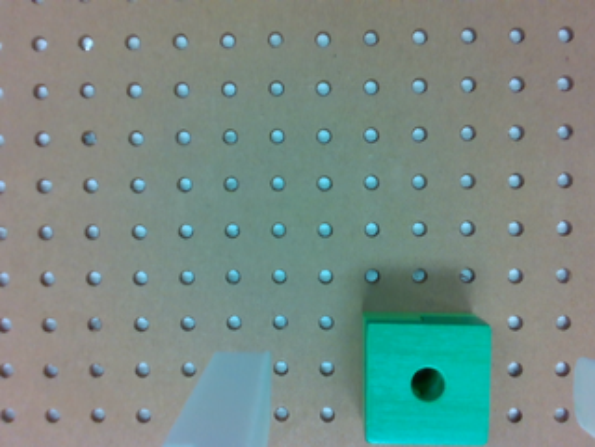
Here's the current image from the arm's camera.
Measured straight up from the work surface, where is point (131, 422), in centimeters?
~0.0 cm
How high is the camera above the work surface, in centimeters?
~30.7 cm
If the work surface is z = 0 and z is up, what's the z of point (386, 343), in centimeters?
~3.1 cm
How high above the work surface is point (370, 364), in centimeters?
~3.1 cm
